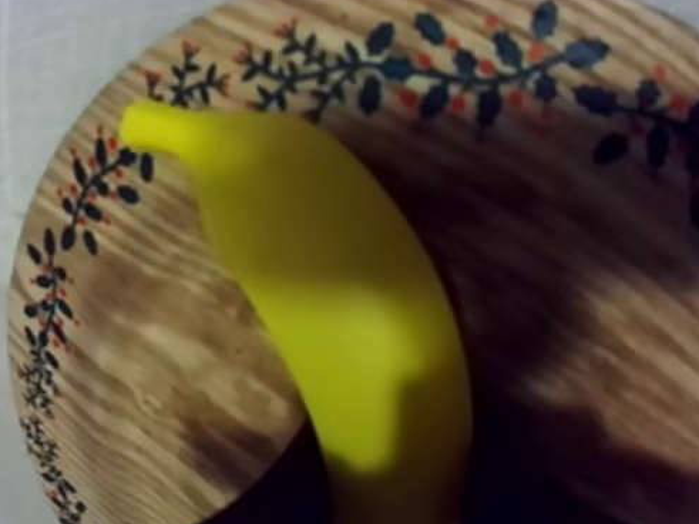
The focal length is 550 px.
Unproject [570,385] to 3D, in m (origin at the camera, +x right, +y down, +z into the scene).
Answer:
(0.054, 0.030, 0.125)

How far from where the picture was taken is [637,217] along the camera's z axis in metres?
0.108

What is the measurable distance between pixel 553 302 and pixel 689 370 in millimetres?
39

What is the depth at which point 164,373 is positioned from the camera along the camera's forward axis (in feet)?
0.568

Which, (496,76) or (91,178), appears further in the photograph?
(91,178)

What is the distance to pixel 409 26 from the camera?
11.4cm

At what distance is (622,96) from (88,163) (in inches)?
5.93

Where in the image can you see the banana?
[332,321]

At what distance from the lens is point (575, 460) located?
130 mm

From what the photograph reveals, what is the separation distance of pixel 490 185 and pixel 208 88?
0.076 m

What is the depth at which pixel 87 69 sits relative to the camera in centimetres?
16.0

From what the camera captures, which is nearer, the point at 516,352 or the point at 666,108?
the point at 666,108

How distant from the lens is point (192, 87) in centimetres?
13.8

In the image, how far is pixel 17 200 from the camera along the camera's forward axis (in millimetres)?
193

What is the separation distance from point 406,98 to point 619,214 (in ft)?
0.177

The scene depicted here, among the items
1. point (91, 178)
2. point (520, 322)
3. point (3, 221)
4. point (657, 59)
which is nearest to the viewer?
point (657, 59)

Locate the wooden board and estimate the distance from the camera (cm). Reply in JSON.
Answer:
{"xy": [617, 278], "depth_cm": 11.3}

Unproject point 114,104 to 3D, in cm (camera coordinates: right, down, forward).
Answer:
(-7.0, -4.7, 14.9)

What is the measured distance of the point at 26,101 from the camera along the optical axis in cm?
17.6
